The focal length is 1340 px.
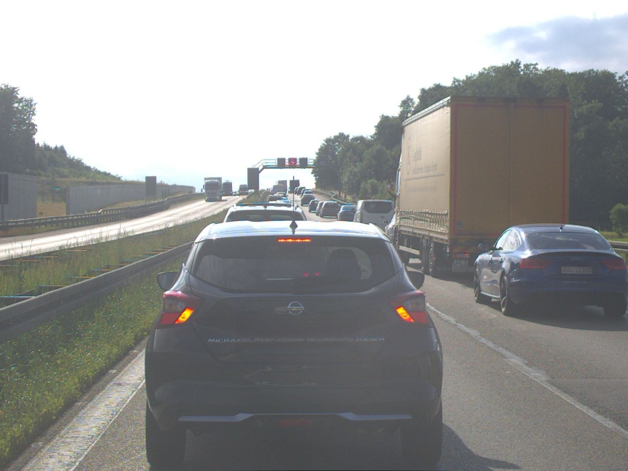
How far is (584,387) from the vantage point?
39.1ft

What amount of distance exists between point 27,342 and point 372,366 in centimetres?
530

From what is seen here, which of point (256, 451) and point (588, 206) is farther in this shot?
point (588, 206)

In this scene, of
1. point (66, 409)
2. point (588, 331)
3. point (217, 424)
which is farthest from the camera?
point (588, 331)

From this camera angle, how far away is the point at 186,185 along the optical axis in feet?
25.2

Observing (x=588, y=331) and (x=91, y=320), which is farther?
(x=588, y=331)

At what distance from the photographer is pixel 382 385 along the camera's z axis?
7502mm

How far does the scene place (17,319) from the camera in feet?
36.4

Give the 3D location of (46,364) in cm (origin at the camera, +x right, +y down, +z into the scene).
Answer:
(-217, 104, 1095)

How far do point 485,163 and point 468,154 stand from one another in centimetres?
42

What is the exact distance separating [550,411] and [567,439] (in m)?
1.27

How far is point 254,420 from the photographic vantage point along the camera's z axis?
7.35m

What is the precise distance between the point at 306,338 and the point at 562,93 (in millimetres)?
21934

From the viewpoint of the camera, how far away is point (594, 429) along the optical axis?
31.4ft

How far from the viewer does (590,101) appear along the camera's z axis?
92.6 ft

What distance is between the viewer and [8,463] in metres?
7.97

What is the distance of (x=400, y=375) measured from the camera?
295 inches

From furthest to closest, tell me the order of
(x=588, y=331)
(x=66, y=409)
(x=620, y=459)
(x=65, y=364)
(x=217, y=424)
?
(x=588, y=331), (x=65, y=364), (x=66, y=409), (x=620, y=459), (x=217, y=424)

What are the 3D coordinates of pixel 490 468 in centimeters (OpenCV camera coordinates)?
(107, 140, 811)

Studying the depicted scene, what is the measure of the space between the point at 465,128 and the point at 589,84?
279 cm

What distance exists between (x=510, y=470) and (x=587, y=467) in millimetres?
635

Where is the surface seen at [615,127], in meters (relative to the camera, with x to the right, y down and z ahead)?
(6.36, -2.26, 28.28)

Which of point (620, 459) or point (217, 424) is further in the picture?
point (620, 459)
